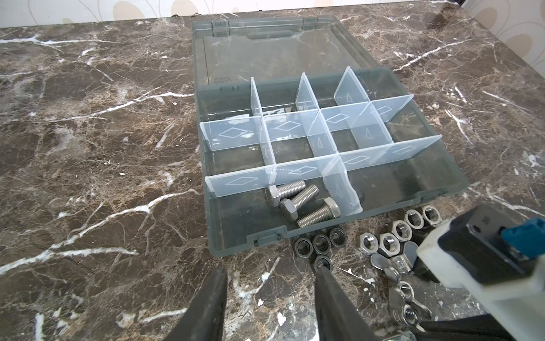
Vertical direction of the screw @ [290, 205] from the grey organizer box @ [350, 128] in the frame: down
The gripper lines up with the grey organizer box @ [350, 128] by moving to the right.
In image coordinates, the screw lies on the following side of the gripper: right.
